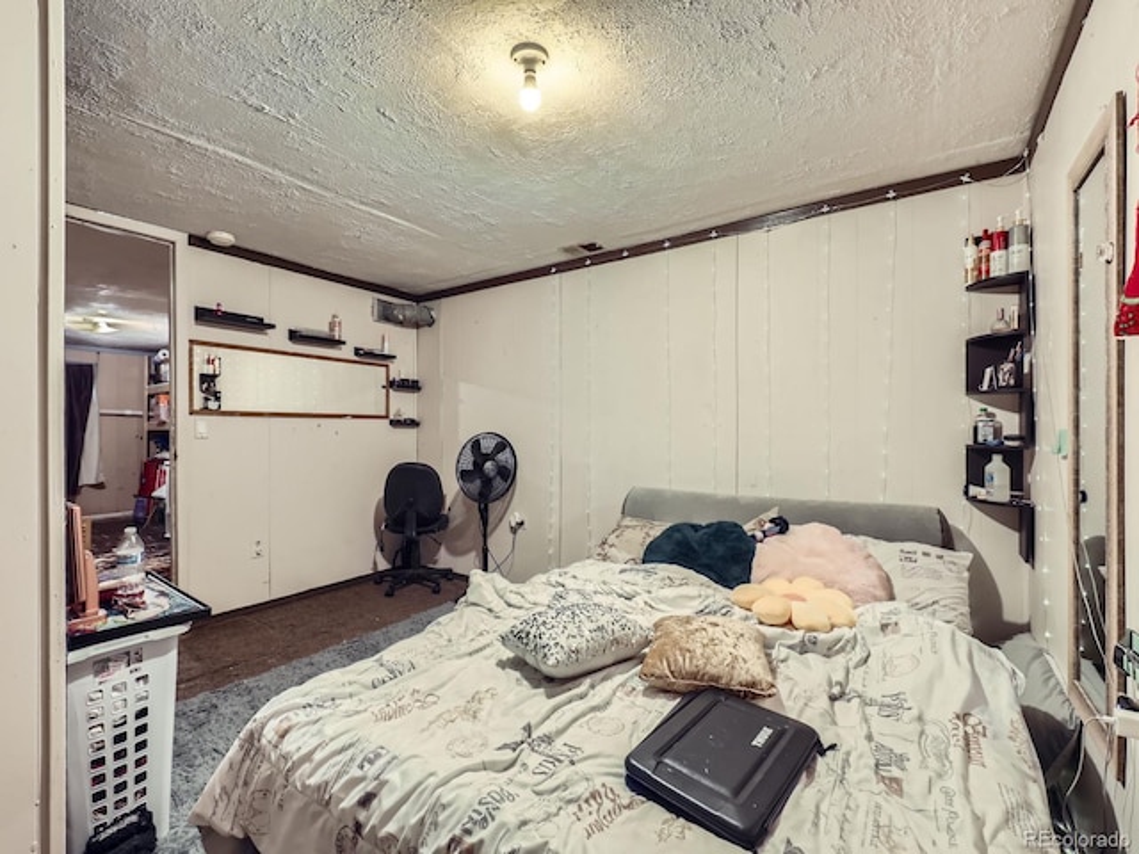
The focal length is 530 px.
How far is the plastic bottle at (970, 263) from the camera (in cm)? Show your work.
Edge pixels: (970, 235), (970, 284)
Actual size ≈ 21.3 cm
Size in pixels = 284 - 235 = 49 px
Distance = focal length × actual size / size in pixels = 530 × 21.3 / 49 = 230.4 cm
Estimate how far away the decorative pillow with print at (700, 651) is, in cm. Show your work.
Edge pixels: (639, 668), (774, 675)
Actual size ≈ 37.2 cm
Size in pixels = √((774 - 639)² + (675 - 668)²) = 135 px
Distance = focal length × actual size / size in pixels = 530 × 37.2 / 135 = 146.0 cm
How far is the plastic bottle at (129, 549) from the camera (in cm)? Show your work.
Edge pixels: (125, 527), (133, 575)
Actual size ≈ 15.4 cm
Size in pixels = √((133 - 125)² + (575 - 527)²) = 49 px
Distance = focal length × actual size / size in pixels = 530 × 15.4 / 49 = 166.6 cm
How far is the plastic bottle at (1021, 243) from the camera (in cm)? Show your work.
Edge pixels: (1020, 213), (1019, 272)
Actual size ≈ 24.2 cm
Size in pixels = √((1020 - 1019)² + (272 - 213)²) = 59 px
Distance = focal length × actual size / size in pixels = 530 × 24.2 / 59 = 217.4 cm
